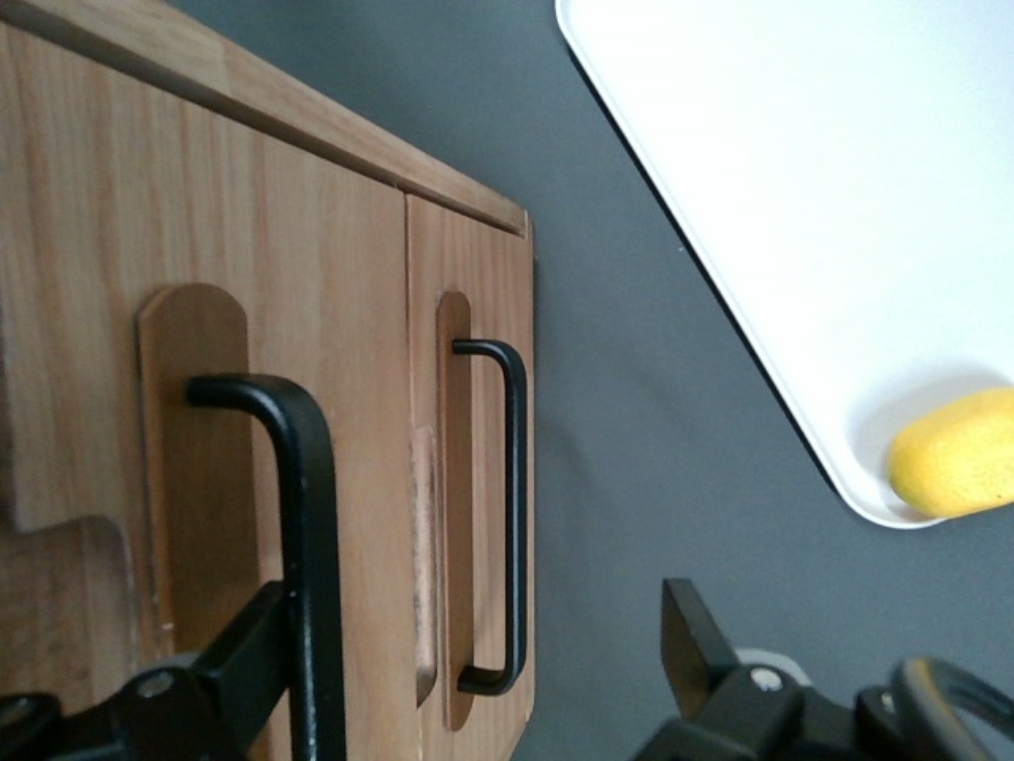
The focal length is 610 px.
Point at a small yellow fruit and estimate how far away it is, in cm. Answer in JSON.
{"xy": [953, 458], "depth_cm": 29.2}
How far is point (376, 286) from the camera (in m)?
0.223
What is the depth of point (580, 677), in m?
0.424
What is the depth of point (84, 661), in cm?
11.9
